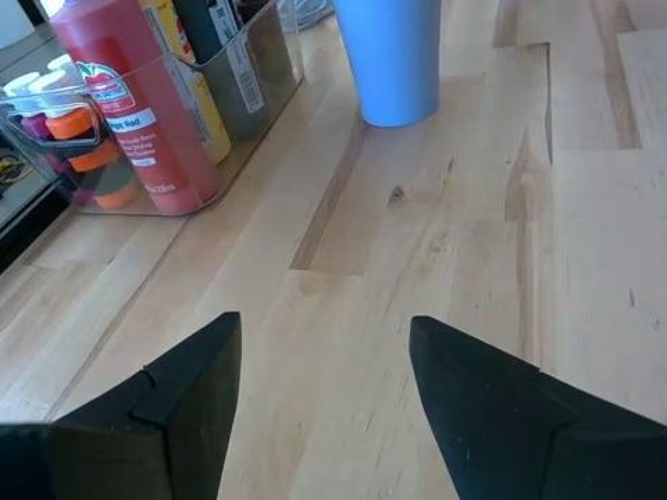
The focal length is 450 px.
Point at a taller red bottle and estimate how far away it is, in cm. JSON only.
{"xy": [102, 28], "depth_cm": 23.2}
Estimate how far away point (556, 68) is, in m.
0.330
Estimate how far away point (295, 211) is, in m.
0.293
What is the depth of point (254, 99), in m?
0.361
